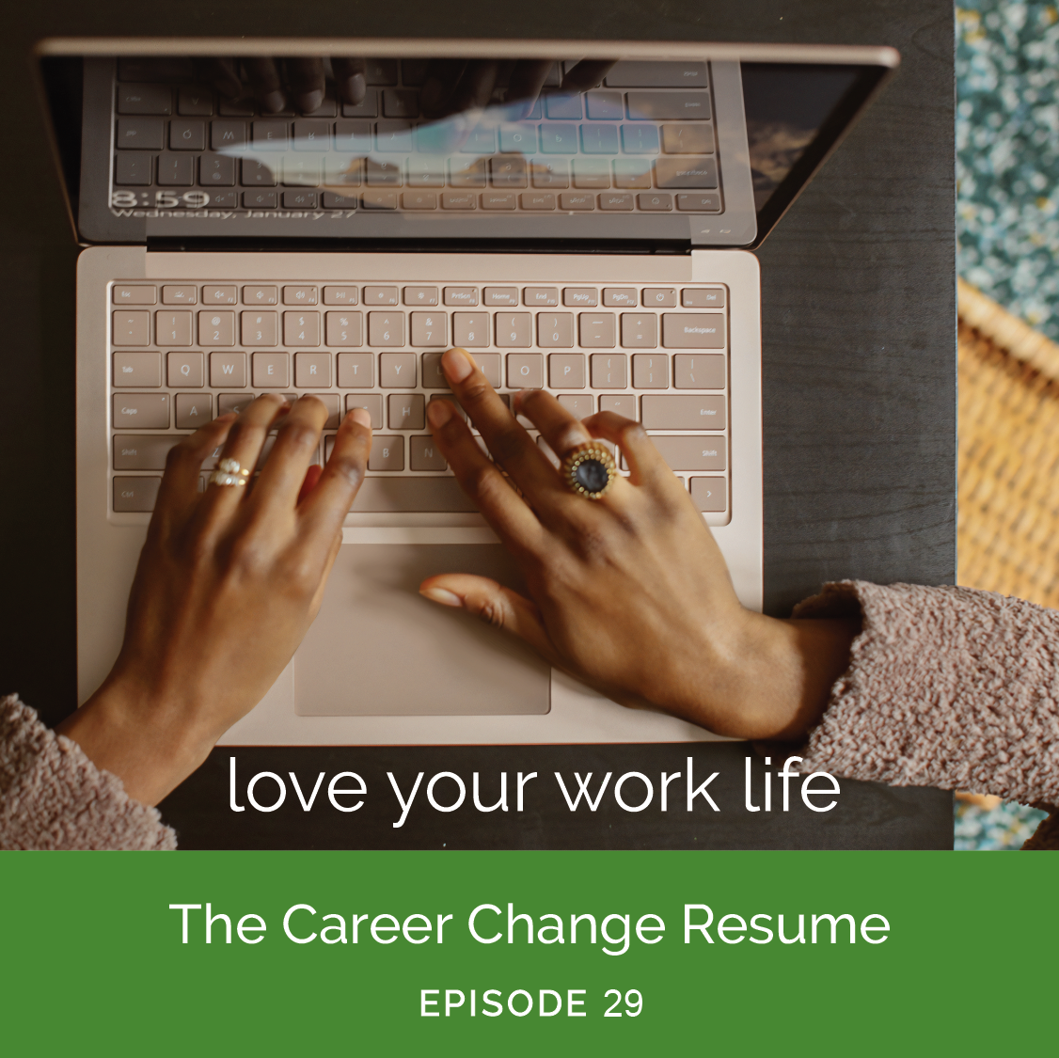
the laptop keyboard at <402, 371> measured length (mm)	271
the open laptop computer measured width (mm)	326
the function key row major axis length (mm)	270
